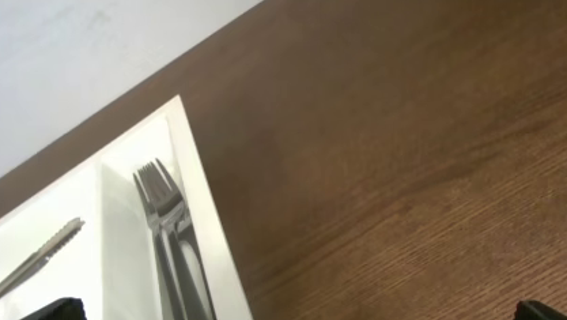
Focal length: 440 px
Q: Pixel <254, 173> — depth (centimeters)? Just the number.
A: 36.0
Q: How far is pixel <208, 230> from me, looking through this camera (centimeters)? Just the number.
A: 26.7
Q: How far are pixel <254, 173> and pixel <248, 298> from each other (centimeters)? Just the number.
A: 11.0
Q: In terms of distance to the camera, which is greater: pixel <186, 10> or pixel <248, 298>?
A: pixel <186, 10>
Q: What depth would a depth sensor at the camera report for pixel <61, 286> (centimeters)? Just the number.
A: 38.2
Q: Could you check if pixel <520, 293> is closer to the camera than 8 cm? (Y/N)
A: N
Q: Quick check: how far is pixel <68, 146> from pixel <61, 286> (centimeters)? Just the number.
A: 25.6
